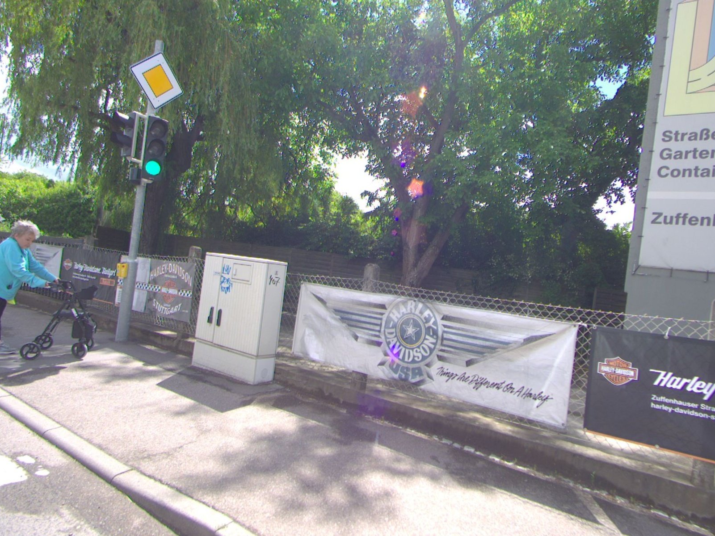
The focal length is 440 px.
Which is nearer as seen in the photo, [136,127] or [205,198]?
[136,127]

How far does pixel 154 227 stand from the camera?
18.0 meters

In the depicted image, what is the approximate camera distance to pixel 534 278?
47.3 ft

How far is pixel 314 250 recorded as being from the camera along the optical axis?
702 inches

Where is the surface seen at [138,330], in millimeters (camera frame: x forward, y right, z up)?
(6897, -3297, -915)

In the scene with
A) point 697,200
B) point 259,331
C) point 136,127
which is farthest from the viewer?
point 697,200

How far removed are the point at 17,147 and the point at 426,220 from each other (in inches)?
499

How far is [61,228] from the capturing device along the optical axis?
29.9 meters

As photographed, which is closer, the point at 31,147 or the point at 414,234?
the point at 414,234

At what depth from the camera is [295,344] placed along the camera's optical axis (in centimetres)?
798

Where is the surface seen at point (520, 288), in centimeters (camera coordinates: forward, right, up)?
(1451, 552, -66)

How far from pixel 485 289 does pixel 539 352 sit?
11.7 m

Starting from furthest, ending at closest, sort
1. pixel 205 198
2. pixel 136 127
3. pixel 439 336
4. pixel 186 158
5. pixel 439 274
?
pixel 205 198, pixel 186 158, pixel 439 274, pixel 136 127, pixel 439 336

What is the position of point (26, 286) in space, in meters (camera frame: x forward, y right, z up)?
(5.20, -3.70, -0.20)

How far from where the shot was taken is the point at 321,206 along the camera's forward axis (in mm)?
21553

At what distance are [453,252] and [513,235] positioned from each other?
2.94m

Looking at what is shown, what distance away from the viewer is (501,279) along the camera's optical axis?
14.6 m

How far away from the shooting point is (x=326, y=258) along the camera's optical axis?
668 inches

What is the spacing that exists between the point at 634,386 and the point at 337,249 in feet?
50.3

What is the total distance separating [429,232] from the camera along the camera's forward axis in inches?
647

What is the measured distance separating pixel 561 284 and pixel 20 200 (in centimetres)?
3236

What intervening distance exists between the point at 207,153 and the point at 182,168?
196 cm

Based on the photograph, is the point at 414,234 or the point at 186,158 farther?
the point at 186,158
